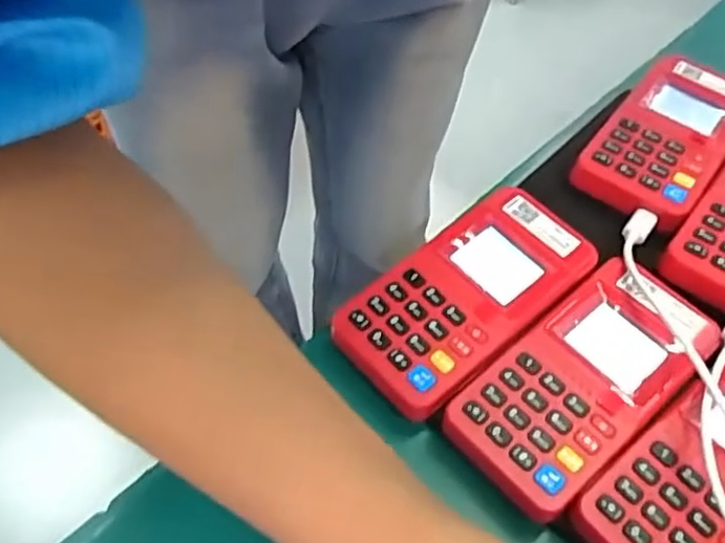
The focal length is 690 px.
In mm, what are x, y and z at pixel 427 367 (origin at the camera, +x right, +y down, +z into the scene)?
(28, 41, 292)

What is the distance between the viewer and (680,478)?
0.266 meters

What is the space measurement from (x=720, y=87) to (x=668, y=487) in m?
0.246

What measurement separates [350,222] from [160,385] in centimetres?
49.8

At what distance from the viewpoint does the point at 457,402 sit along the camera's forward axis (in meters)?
0.284

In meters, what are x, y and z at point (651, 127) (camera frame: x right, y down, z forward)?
(0.153, -0.076, 0.370)

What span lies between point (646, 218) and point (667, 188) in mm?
19

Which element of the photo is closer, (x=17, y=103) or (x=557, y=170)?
(x=17, y=103)

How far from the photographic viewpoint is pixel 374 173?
649mm

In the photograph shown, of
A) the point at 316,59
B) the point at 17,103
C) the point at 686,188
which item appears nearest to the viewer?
the point at 17,103

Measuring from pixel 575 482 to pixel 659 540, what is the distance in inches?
1.40

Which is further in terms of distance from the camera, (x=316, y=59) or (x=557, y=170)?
(x=316, y=59)

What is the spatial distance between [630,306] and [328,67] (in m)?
0.372

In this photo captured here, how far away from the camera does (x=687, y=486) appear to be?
264 millimetres

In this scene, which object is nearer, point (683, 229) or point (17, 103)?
point (17, 103)

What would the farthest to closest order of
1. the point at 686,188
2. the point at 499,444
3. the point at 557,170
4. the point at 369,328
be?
the point at 557,170 > the point at 686,188 > the point at 369,328 > the point at 499,444

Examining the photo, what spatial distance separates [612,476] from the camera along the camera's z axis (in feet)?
0.876

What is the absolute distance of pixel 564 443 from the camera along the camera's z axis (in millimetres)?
274

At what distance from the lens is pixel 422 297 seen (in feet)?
1.026

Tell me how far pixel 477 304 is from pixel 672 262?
3.70 inches

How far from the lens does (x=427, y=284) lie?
0.316m

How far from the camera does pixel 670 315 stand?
0.305m

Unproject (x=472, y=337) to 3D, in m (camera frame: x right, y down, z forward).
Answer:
(0.049, 0.029, 0.302)
